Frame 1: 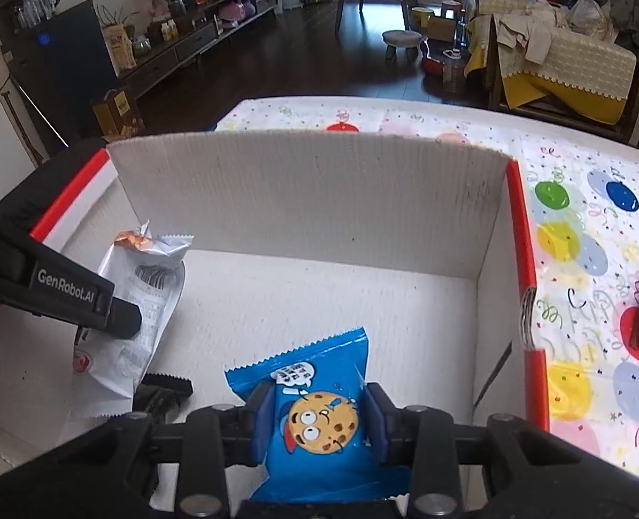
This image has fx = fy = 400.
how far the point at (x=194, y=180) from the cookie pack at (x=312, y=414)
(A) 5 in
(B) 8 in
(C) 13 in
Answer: (B)
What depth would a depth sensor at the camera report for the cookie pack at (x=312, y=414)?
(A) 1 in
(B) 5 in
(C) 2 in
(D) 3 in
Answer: (B)
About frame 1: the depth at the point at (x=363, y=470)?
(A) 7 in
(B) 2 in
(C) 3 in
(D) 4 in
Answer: (D)
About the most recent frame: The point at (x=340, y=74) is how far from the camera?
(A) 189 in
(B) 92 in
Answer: (B)
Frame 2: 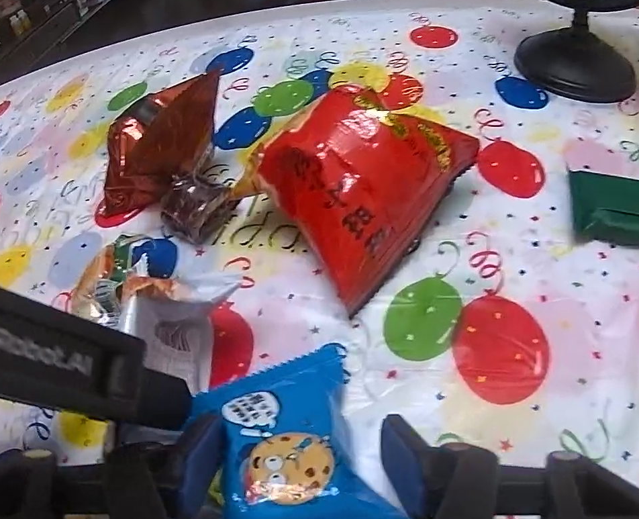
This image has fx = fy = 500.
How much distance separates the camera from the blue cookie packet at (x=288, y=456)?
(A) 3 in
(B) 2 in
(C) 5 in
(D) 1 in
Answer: (C)
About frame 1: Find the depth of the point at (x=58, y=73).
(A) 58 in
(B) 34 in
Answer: (A)
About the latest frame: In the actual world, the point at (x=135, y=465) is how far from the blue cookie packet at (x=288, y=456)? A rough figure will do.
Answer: 2 in.
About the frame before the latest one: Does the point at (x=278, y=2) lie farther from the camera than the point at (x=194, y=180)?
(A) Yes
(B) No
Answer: (A)
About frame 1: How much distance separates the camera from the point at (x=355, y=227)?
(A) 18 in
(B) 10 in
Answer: (B)
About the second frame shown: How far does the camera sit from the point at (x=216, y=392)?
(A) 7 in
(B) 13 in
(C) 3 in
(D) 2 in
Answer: (A)
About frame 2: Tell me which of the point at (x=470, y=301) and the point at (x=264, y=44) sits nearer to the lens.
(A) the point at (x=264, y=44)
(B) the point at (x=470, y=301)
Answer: (B)
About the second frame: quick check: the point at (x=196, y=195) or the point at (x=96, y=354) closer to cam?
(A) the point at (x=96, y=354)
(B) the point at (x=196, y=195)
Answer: (A)
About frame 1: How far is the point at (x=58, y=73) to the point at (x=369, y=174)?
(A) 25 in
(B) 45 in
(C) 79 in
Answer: (C)
